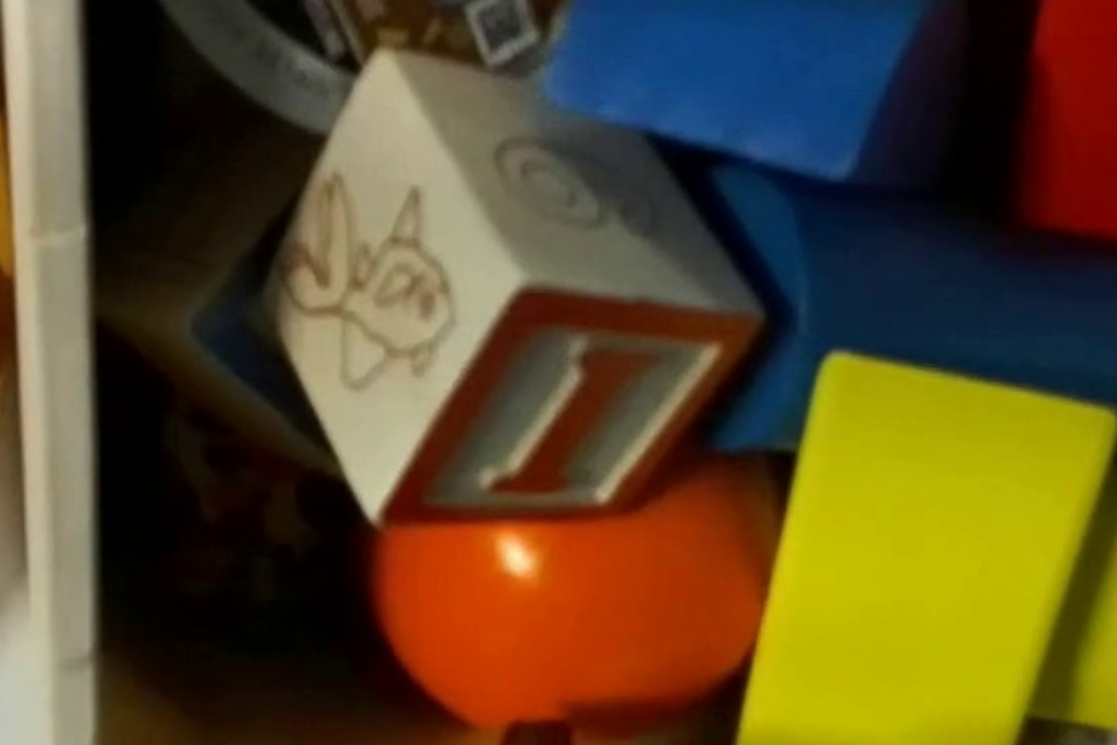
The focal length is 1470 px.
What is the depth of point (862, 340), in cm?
14.3
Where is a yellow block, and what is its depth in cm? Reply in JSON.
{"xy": [949, 480], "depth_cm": 14.3}
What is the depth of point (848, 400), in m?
0.139
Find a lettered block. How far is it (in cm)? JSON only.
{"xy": [511, 306], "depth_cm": 11.7}
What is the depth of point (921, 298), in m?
0.145
